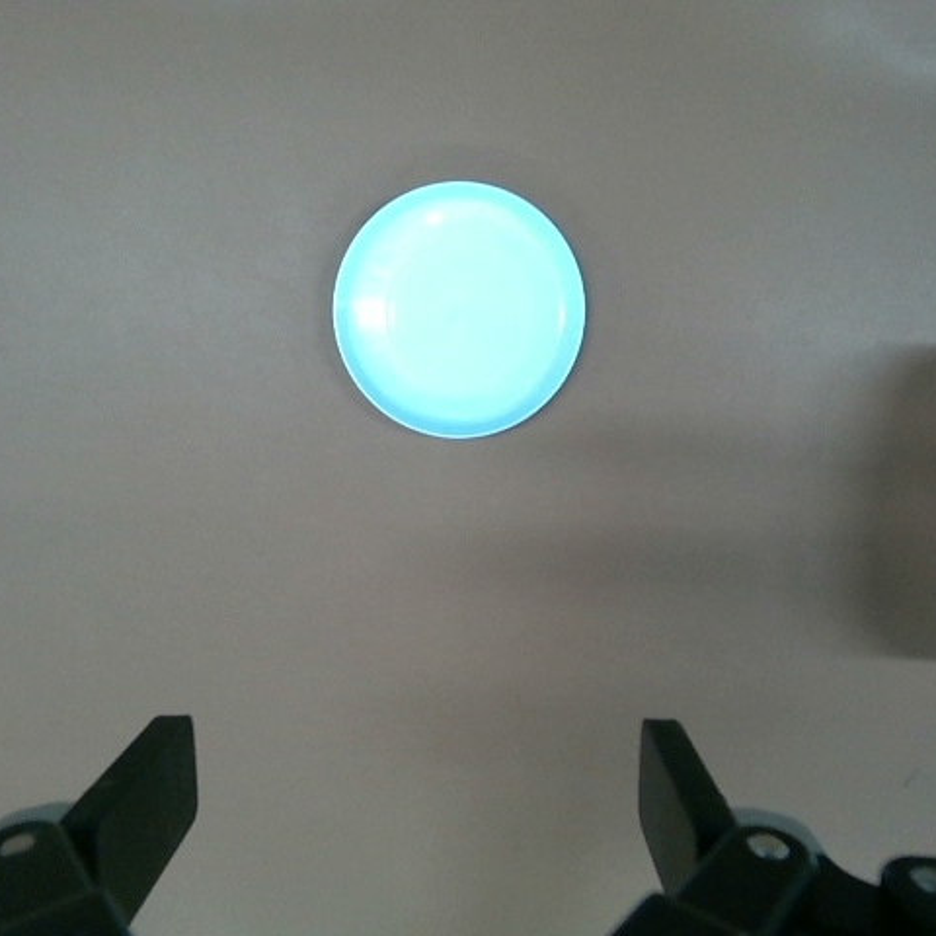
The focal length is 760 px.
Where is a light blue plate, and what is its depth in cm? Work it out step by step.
Position in the image: (461, 287)
Endpoints: (370, 220), (547, 398)
Size in the image = sqrt((547 - 370)^2 + (398 - 220)^2) = 251 px
Physical size: about 18.4 cm
Distance = focal length * physical size / size in the image = 760 * 18.4 / 251 = 55.7 cm
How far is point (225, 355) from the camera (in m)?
0.574
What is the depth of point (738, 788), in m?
0.640
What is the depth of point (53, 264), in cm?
56.0
